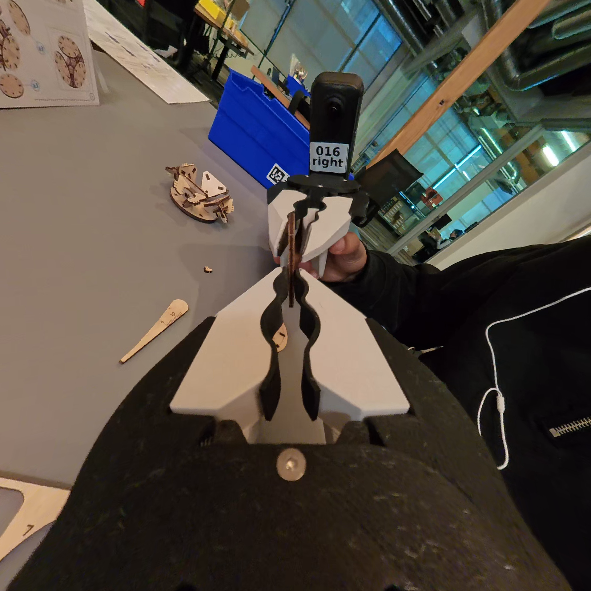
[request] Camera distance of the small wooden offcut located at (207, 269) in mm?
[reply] 221 mm
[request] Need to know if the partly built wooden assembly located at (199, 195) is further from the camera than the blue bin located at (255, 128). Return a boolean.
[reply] False
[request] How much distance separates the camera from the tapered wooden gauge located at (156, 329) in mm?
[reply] 156 mm
